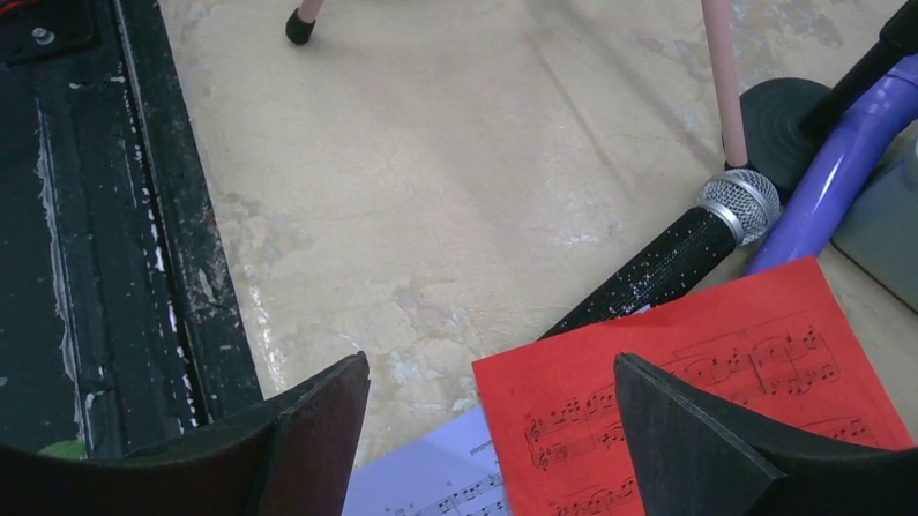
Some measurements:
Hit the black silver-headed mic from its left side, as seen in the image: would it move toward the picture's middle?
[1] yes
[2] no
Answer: 2
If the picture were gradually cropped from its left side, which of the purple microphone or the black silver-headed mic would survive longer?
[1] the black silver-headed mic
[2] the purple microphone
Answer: 2
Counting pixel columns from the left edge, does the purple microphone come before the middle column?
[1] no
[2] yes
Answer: 1
